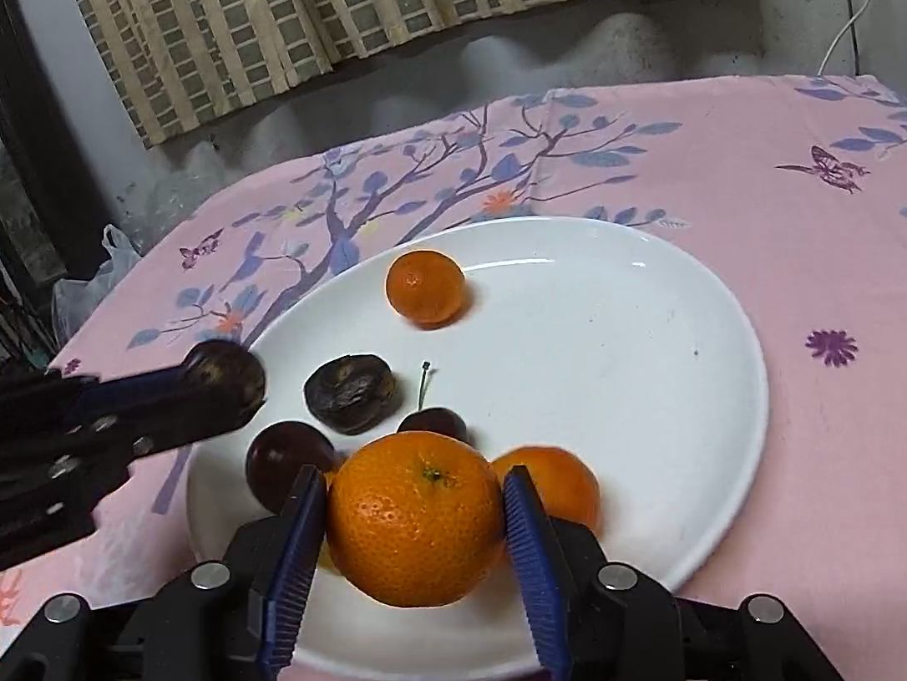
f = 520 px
Operator: Grasp planning: width of the small orange mandarin seen at 424,287 in cm?
Robot: 4.8 cm
Operator: Depth comparison between the small orange mandarin seen at 424,287 and the large orange mandarin seen at 413,516: which is farther?
Robot: the small orange mandarin
Operator: What is the direct line distance between the dark wrinkled round fruit seen at 347,393 and the large orange mandarin seen at 413,516 in cm?
Robot: 13.1 cm
Operator: Seen from the camera, which is farther off, the stem seen at 424,388 or the plate seen at 662,366?
Robot: the stem
Operator: Work out how far the dark wrinkled round fruit seen at 347,393 is from the camera's viewpoint. Give it in cm.
Robot: 23.4 cm
